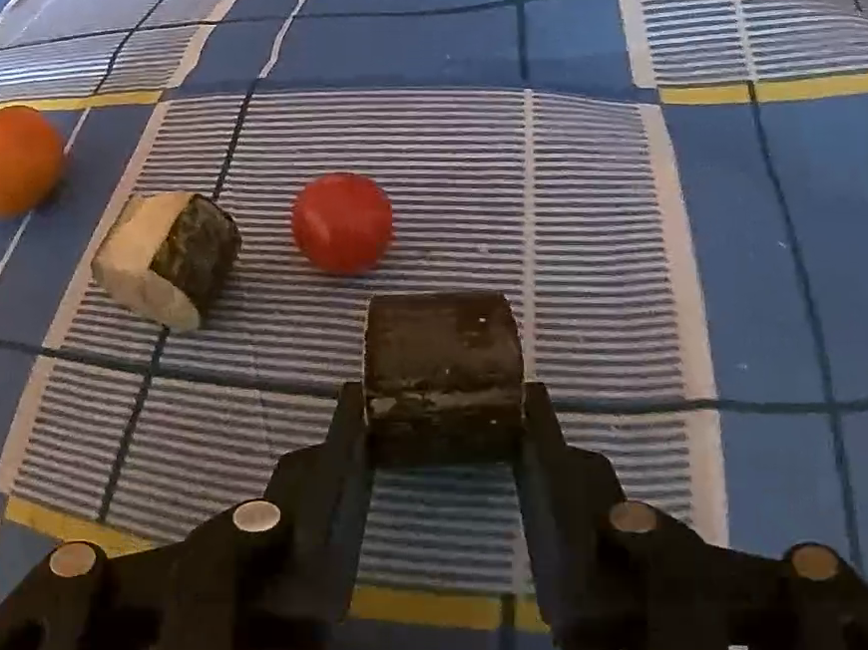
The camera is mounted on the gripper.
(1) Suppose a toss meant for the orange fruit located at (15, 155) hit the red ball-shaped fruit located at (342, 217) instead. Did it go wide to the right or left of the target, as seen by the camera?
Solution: Right
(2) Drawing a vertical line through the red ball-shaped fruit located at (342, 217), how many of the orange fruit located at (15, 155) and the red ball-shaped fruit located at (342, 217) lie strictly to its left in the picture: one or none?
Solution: One
